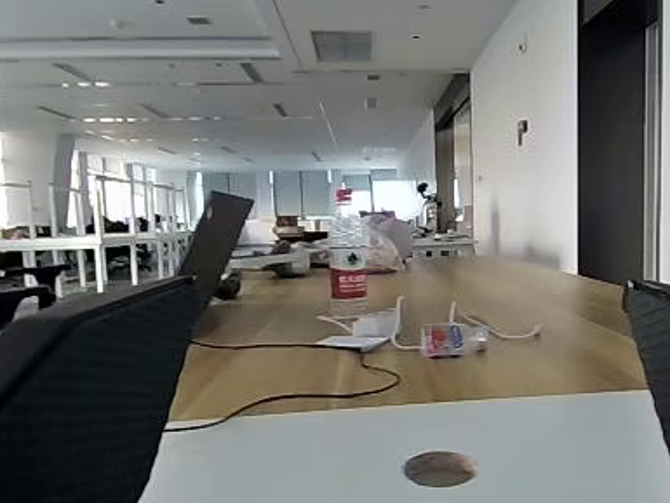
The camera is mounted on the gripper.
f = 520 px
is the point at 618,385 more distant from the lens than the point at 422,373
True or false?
False.
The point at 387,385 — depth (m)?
Maybe 0.53 metres.
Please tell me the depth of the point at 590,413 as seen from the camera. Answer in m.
0.41 metres.
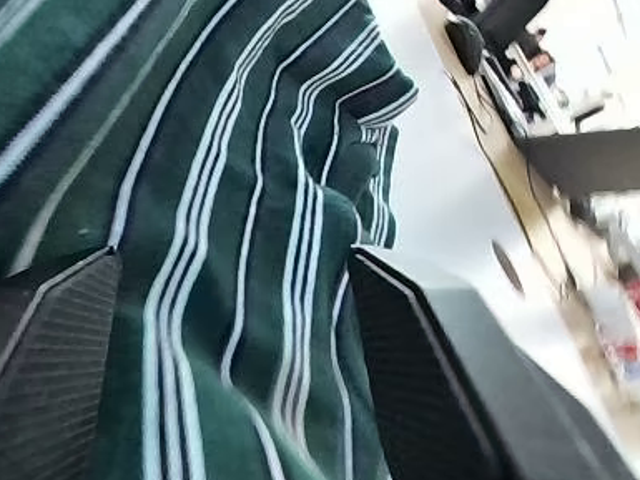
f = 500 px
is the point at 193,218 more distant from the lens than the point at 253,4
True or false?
False.
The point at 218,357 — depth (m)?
Maybe 0.13 metres.
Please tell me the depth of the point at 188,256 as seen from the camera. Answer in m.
0.13 metres.
